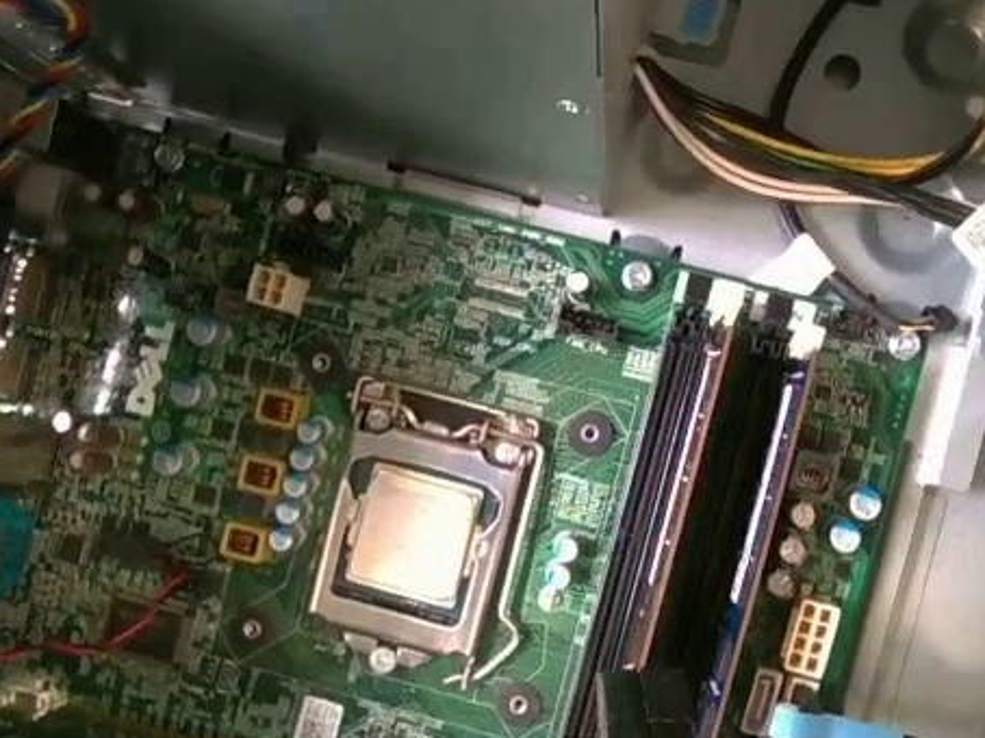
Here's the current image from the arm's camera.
In this image, is the processor socket narrower than 10cm? -> Yes
depth from camera for the ram
Give it in cm. -> Around 19.7cm
Could you estimate how far the green motherboard is from the camera? Give it in cm. -> Around 23.1cm
